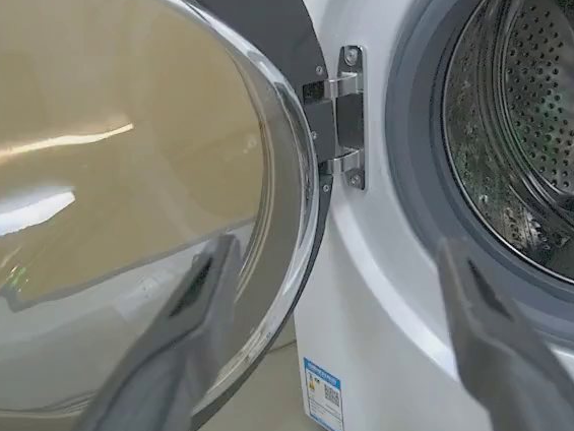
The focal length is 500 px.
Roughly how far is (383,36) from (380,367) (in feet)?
1.171

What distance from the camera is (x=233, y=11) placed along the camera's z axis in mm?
397

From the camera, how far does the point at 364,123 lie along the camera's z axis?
1.578 ft

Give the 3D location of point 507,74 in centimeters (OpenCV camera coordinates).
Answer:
(33.8, -21.6, 74.3)

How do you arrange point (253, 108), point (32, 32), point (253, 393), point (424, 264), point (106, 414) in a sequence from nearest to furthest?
point (106, 414) → point (32, 32) → point (253, 108) → point (424, 264) → point (253, 393)

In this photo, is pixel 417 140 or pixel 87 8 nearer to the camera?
pixel 87 8

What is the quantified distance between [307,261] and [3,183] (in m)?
0.264

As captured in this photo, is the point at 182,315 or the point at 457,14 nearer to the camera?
the point at 182,315

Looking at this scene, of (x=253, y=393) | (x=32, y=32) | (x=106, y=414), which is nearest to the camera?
(x=106, y=414)

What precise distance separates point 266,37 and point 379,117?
0.130 meters

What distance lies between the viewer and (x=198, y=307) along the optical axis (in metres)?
0.092

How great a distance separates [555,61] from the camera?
2.237 ft

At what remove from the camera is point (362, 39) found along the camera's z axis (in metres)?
0.455

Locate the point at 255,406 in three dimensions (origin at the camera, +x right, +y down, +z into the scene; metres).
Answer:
(-0.051, 0.311, 0.812)

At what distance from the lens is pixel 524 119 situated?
0.743m

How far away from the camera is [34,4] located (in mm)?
348

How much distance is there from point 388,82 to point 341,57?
57 mm

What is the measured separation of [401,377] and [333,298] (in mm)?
118

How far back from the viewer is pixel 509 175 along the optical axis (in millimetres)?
745

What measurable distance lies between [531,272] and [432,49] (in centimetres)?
22.8

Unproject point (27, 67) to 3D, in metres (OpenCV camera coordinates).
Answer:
(-0.176, -0.101, 0.355)

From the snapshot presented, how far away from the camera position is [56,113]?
0.361 m

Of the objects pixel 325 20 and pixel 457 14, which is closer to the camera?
pixel 457 14
